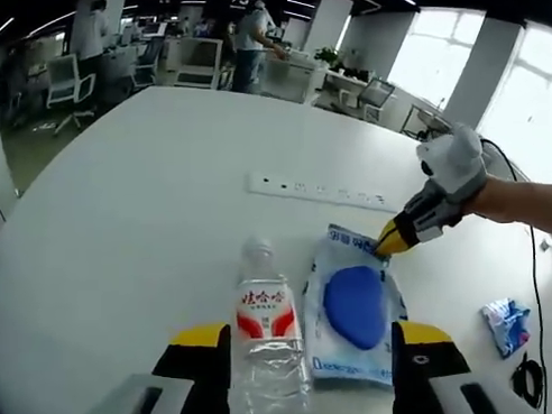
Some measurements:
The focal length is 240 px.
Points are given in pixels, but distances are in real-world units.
- How far off is pixel [246, 405] from pixel [146, 361]? Reply in plain English.
- The segment joining pixel [146, 361] and pixel [246, 405] has a length of 0.096 m.
- Depth-wise, pixel [312, 125] or pixel [423, 211]: which comes first? Reply in plain English.
- Comparing pixel [312, 125] and pixel [423, 211], the smaller distance from the camera belongs to pixel [423, 211].
- Tell me how far into the scene pixel [246, 405] sits, measured from the camera. Reply in plain English.
- The photo places pixel [246, 405] at a depth of 0.146 m.
- Could you estimate how far pixel [312, 127] is from the camera? Reply in plain English.
- In this image, the depth of pixel [312, 127] is roughly 0.668 m.
- How far back from the lens is pixel [227, 321]? Reply in plain English.
- The camera is separated from pixel [227, 321] by 0.207 m.
- For this image, determine the depth of pixel [146, 361]. Reply in plain English.
- Looking through the camera, pixel [146, 361] is about 0.155 m away.
